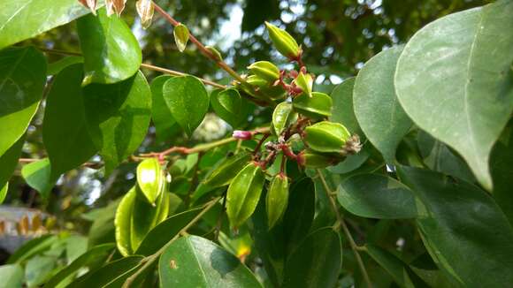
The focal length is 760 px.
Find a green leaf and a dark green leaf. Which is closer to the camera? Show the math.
Green leaf: at (461, 80), depth ≈ 27.5 cm
Dark green leaf: at (380, 103), depth ≈ 32.2 cm
Depths: 27.5 < 32.2
Closer to the camera: green leaf
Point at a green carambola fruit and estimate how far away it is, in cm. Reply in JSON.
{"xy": [244, 193], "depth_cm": 33.7}
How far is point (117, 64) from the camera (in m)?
0.337
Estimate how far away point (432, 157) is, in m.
0.404
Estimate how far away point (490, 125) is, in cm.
25.7
